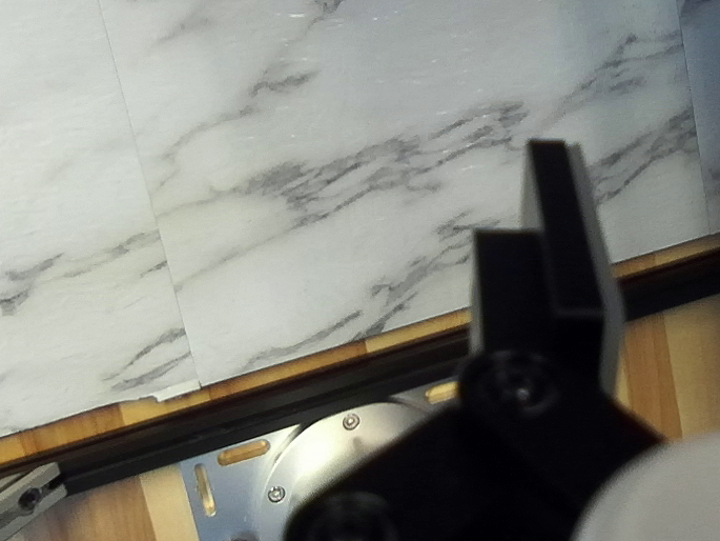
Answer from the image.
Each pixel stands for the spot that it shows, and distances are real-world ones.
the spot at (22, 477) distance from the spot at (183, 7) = 24 centimeters
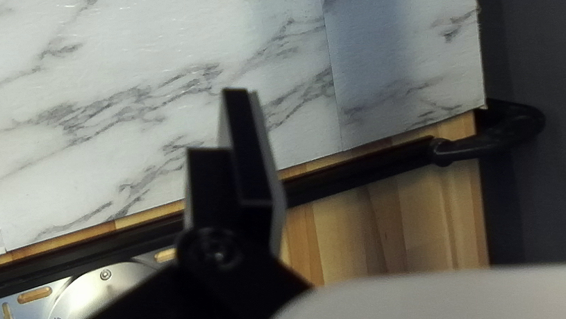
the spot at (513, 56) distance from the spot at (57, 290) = 47 centimeters
